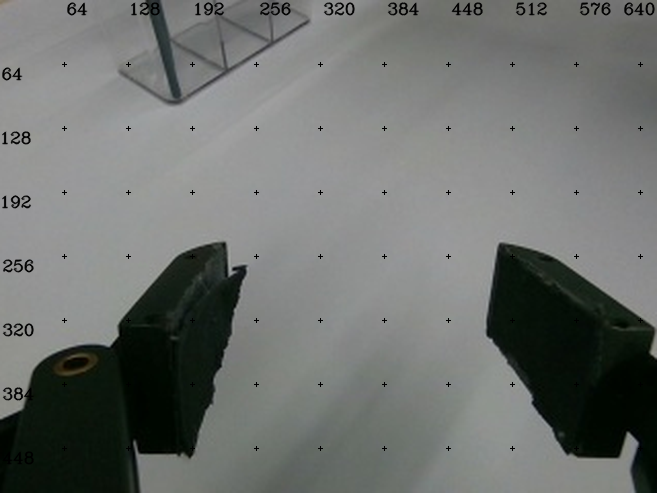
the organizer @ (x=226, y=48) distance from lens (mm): 270
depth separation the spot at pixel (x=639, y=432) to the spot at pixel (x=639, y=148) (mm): 182
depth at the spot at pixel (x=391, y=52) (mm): 297
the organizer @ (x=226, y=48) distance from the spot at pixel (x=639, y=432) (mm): 274
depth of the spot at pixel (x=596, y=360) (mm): 71
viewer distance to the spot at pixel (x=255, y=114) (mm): 261
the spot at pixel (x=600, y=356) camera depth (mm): 70
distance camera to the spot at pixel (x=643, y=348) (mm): 69
